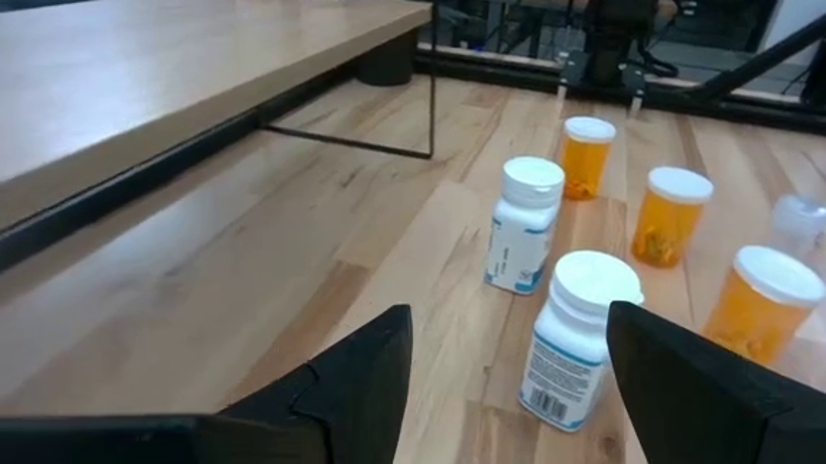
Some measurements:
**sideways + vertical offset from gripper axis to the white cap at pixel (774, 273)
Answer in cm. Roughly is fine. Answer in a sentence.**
In the tool frame, pointing the fingers straight at the white cap at pixel (774, 273) calls for a shift of 15 centimeters right and 4 centimeters down.

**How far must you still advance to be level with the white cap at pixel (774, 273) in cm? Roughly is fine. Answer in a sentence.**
For the fingertips to be even with the white cap at pixel (774, 273), the arm must advance 13 centimeters.

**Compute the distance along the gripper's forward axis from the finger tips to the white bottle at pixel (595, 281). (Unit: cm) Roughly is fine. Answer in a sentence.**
Looking down the gripper's axis, the fingertips are behind the white bottle at pixel (595, 281) by 10 centimeters.

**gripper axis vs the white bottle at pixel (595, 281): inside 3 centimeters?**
No

